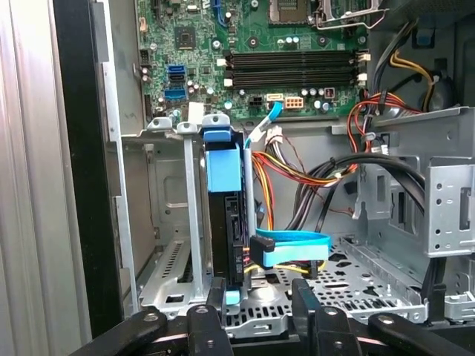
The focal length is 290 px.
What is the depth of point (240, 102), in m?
0.327
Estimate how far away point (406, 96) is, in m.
0.350
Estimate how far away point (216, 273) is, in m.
0.202
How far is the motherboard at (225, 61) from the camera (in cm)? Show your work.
Physical span ≈ 23.8 cm
Edges: (140, 61), (361, 61)
Span in the image = 361 − 140 = 221 px
Depth = focal length × physical span / span in the image = 290 × 23.8 / 221 = 31.2 cm
